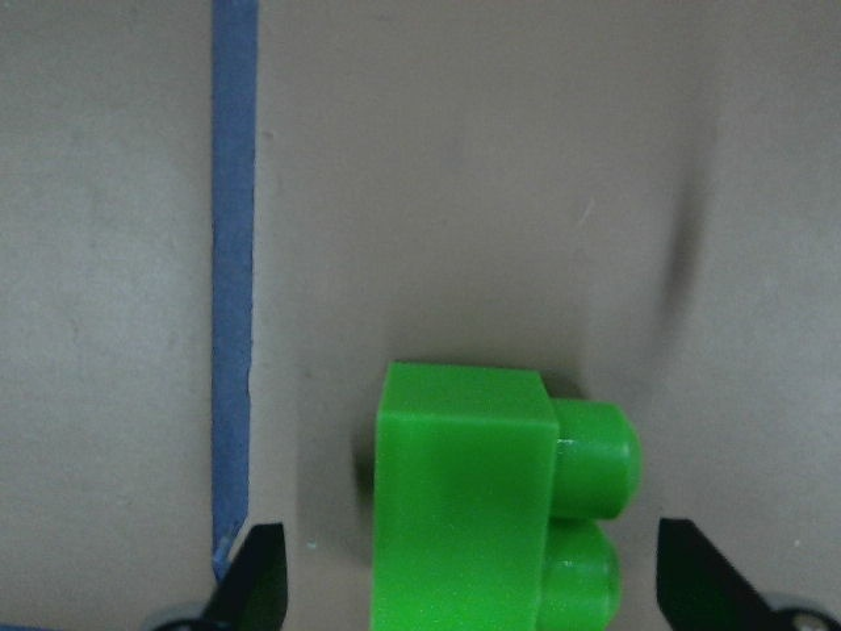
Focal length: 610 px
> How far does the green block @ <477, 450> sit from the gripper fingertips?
46 mm
